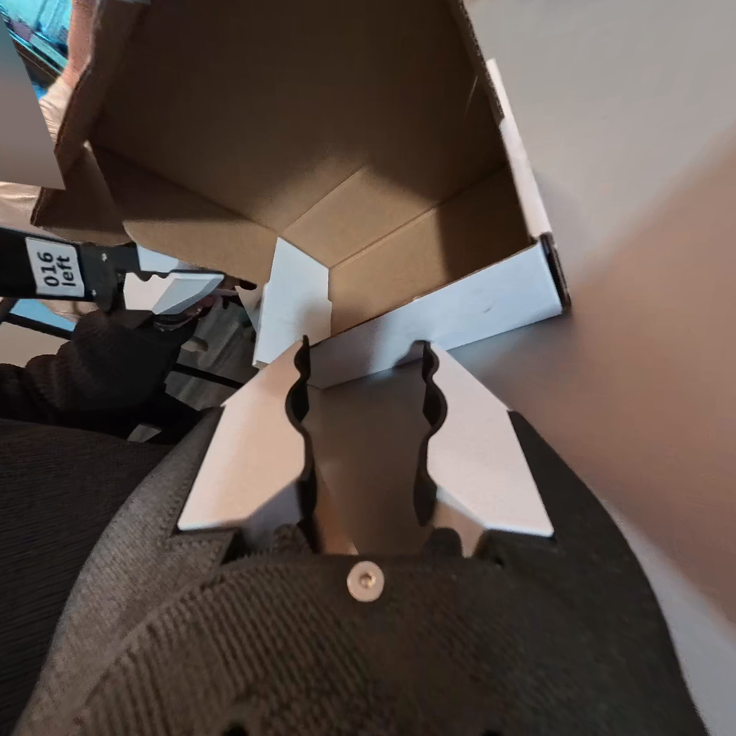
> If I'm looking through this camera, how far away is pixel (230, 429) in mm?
84 mm
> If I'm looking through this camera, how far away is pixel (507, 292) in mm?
120 mm
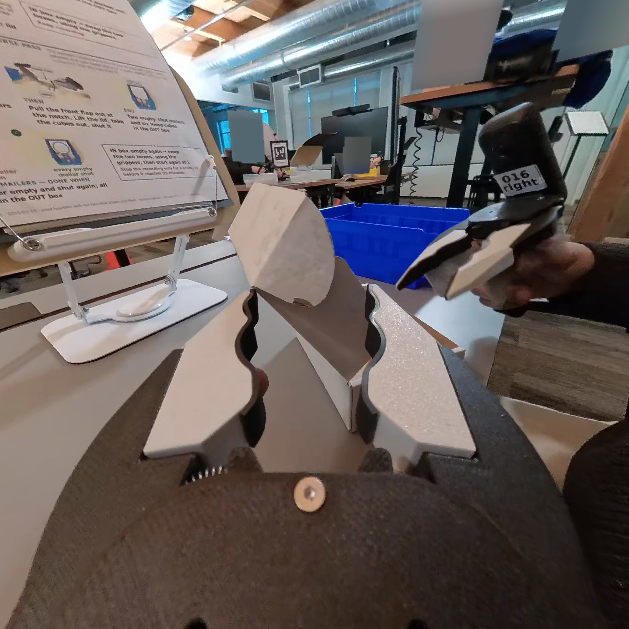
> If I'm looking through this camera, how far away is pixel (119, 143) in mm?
305 mm
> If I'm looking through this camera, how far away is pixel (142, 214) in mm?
312 mm
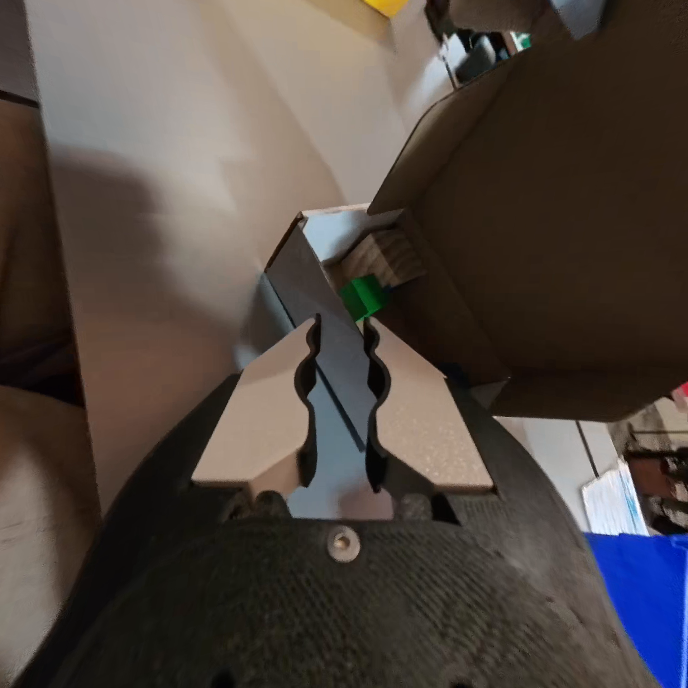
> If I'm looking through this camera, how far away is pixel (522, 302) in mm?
163 mm
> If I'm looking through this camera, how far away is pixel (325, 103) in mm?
275 mm
